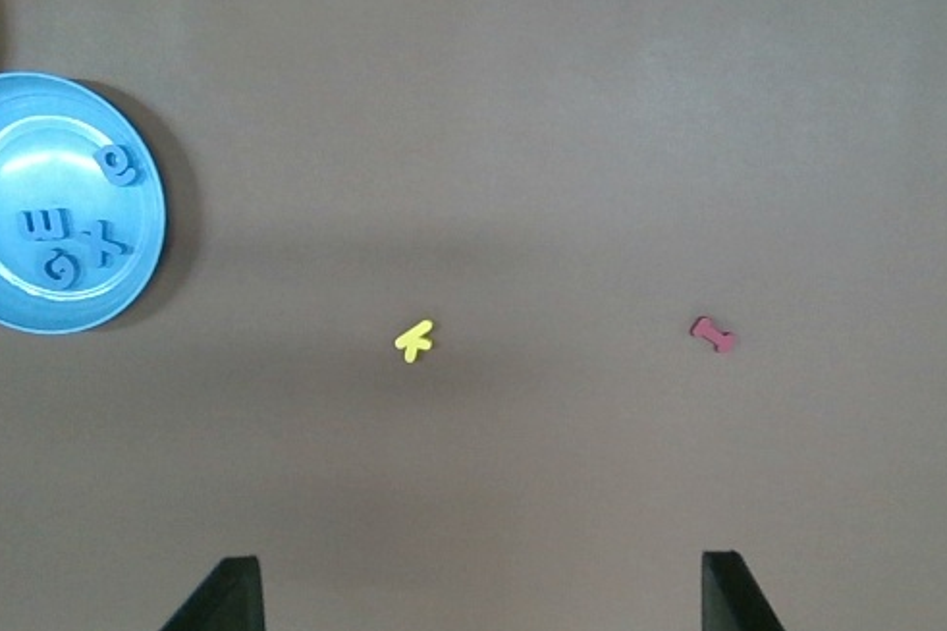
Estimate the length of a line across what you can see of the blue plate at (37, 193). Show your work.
True span: about 19.8 cm
Edges: (38, 74), (38, 332)
Span in pixels = 332 - 74 = 258 px
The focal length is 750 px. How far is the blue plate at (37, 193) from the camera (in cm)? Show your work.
Depth = focal length * true span / span in pixels = 750 * 19.8 / 258 = 57.6 cm
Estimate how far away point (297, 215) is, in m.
0.579
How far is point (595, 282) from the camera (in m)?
0.579
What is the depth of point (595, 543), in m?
0.616
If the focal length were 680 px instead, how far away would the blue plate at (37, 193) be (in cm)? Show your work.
Depth = focal length * true span / span in pixels = 680 * 19.8 / 258 = 52.2 cm
